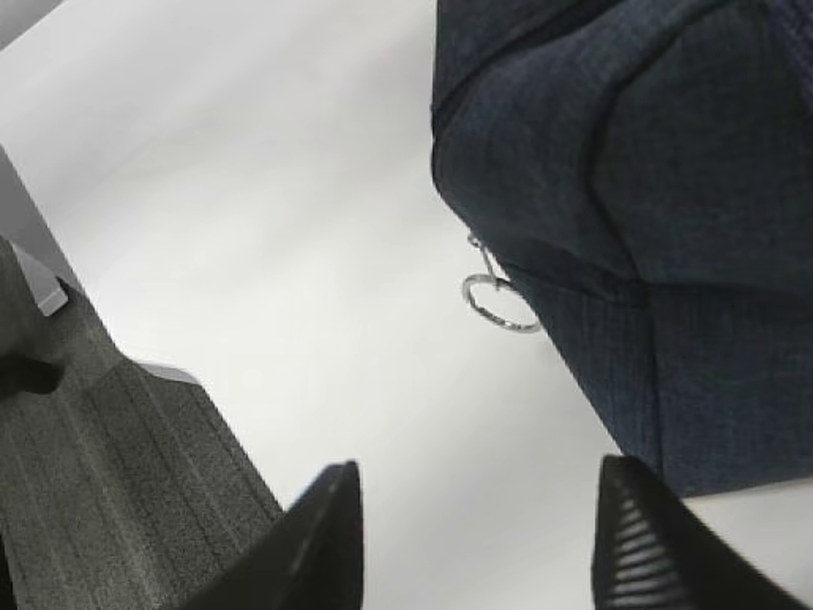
Prompt: Calculate the gripper-frame translation, excluding approach, that aligns the gripper with the bag near (717, 188). (in cm) No need to be exact. Answer in JSON. Positive means right and down.
Response: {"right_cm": 4, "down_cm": -4}

Prompt: What is the depth gap between the gripper fingertips and the bag near (717, 188), along the approach direction only, in cm? No need to be exact. Answer in JSON.
Response: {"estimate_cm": 3}

